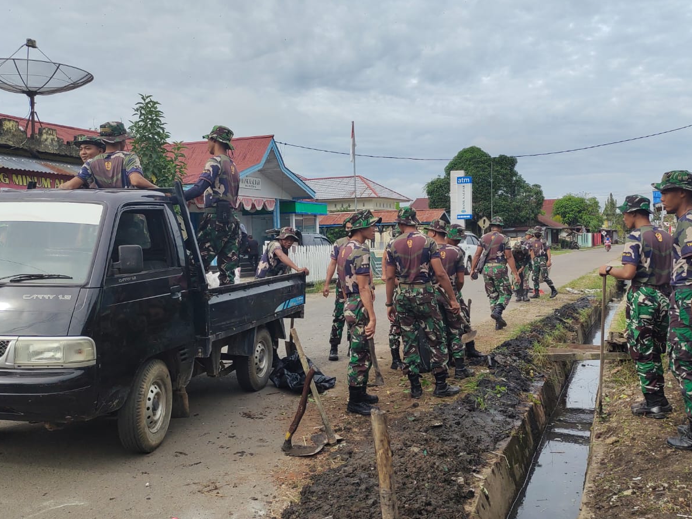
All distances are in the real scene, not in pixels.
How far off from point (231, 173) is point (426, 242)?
2.43 metres

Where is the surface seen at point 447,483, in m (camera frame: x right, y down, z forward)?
(0.70, 1.56, 4.20)

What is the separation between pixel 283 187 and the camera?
2369 centimetres

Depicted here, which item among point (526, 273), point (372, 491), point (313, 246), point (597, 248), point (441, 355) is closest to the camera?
point (372, 491)

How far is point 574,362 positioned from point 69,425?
839cm

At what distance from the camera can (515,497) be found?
5.32 metres

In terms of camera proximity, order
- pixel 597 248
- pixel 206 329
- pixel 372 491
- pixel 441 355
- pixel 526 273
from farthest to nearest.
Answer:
pixel 597 248, pixel 526 273, pixel 441 355, pixel 206 329, pixel 372 491

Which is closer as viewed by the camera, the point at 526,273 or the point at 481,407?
the point at 481,407

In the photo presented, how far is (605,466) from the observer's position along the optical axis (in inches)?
182

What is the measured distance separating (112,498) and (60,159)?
41.0 feet

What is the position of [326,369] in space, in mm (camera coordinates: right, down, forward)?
(-257, 1462, 8198)

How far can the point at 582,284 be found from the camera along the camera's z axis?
2029 centimetres

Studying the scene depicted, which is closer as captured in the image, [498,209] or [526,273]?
[526,273]

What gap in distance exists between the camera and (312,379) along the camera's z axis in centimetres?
466

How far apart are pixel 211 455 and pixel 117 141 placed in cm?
338

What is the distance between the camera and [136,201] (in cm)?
519

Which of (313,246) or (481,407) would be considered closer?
(481,407)

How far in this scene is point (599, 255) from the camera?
4730 cm

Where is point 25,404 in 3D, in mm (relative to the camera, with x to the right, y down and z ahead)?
(-1995, 906, 3968)

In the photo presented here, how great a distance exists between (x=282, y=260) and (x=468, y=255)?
20882mm

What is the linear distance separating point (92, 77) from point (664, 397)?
12.3 meters

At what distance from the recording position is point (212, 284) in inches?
268

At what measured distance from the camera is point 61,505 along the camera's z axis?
3955 millimetres
